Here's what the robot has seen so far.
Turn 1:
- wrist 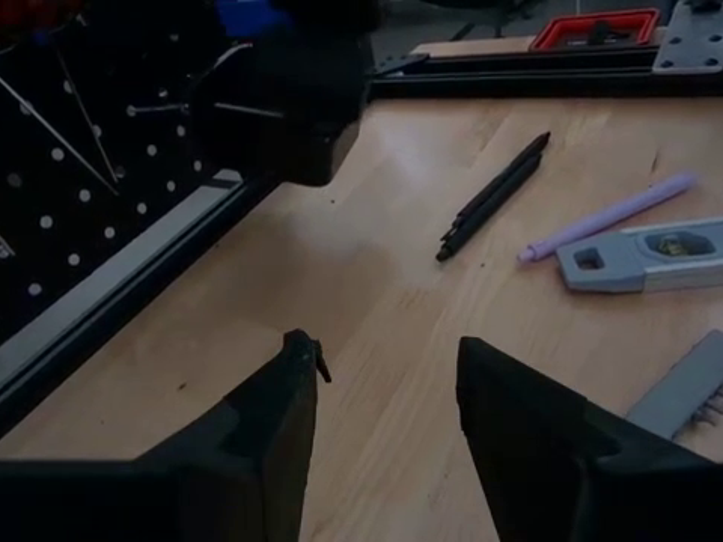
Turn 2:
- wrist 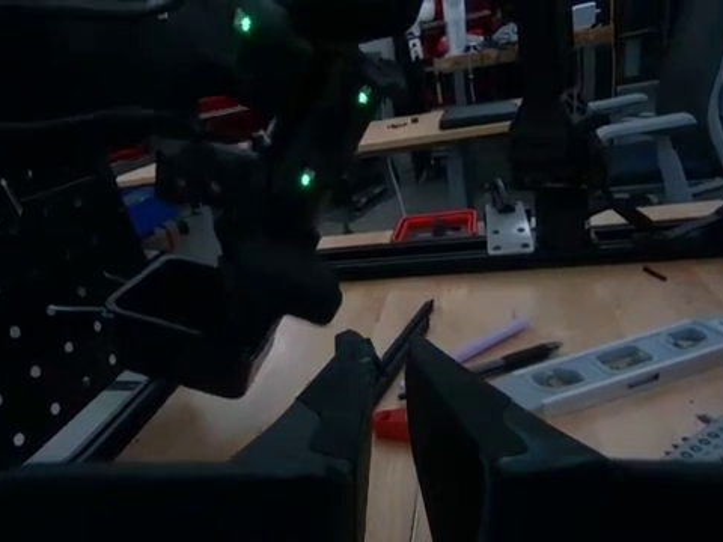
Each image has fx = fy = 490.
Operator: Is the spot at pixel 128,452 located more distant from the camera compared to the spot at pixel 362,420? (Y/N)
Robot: Y
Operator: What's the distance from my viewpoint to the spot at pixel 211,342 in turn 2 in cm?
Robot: Maybe 32.2 cm.
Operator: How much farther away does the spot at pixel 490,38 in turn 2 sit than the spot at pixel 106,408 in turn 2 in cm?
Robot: Around 199.0 cm deeper.
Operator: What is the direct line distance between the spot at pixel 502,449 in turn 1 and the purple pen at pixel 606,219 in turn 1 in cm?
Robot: roughly 28.5 cm
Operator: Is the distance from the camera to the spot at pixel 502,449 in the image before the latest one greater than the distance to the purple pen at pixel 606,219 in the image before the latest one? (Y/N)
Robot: N
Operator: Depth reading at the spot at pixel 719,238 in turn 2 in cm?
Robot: Estimated at 50.0 cm.
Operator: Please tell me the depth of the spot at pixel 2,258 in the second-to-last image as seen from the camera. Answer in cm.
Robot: About 29.4 cm.
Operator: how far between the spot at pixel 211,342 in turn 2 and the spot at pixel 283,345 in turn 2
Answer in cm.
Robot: Roughly 17.5 cm in a straight line.
